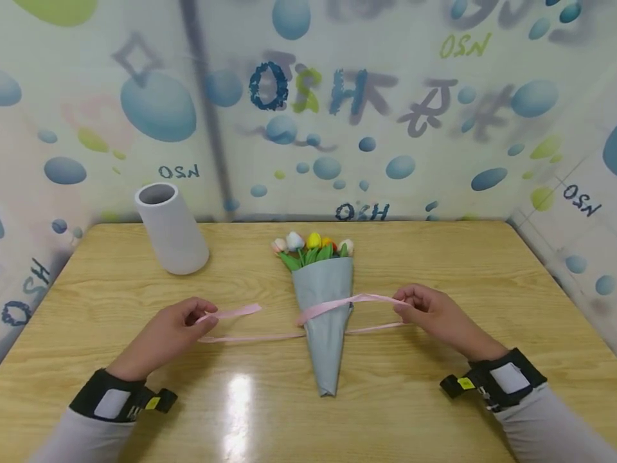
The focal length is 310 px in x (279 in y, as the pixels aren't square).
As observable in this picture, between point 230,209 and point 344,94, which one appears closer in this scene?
point 344,94

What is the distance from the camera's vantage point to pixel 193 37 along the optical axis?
42.2 cm

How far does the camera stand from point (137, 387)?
1.183 feet

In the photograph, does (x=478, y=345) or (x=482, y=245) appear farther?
(x=482, y=245)

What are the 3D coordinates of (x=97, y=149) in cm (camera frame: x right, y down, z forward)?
(-40.0, -17.2, 55.7)

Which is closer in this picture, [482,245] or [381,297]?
[381,297]

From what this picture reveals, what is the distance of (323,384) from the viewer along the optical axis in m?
0.46

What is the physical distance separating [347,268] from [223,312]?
0.24 metres

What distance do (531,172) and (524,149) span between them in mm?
78

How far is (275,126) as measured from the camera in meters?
0.57

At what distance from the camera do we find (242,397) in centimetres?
44.2

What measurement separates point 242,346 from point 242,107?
45.1 cm

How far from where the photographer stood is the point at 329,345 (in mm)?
484

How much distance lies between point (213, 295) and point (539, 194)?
2.373ft

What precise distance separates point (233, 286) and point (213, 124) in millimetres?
334

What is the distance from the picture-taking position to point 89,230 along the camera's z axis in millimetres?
668

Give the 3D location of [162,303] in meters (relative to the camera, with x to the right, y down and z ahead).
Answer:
(-0.265, 0.145, 0.540)

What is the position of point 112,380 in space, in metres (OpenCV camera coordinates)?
(-0.229, 0.193, 0.344)

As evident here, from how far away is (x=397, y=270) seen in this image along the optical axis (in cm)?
64.1

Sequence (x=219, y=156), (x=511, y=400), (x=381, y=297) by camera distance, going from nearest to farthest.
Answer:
(x=511, y=400), (x=381, y=297), (x=219, y=156)

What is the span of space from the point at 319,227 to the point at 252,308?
0.28m

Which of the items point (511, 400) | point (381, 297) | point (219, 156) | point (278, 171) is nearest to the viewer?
point (511, 400)

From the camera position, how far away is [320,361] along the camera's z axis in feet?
1.55
